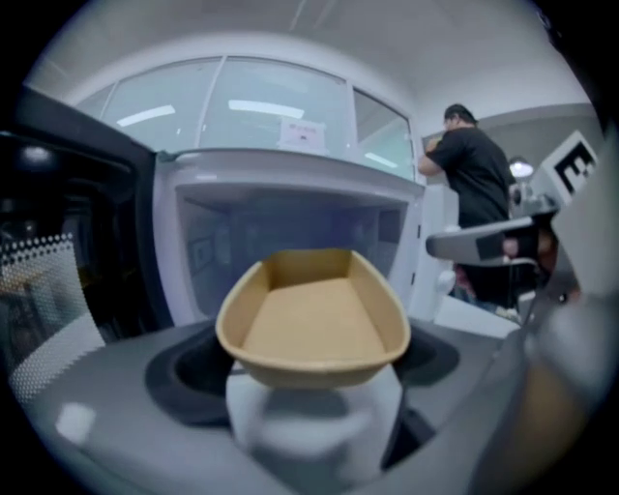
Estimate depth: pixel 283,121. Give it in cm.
79
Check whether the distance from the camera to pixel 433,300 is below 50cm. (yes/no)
Yes
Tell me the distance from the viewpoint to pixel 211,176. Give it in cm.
10
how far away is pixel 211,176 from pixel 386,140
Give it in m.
2.13
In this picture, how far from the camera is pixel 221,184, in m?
0.11
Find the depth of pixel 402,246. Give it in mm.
203
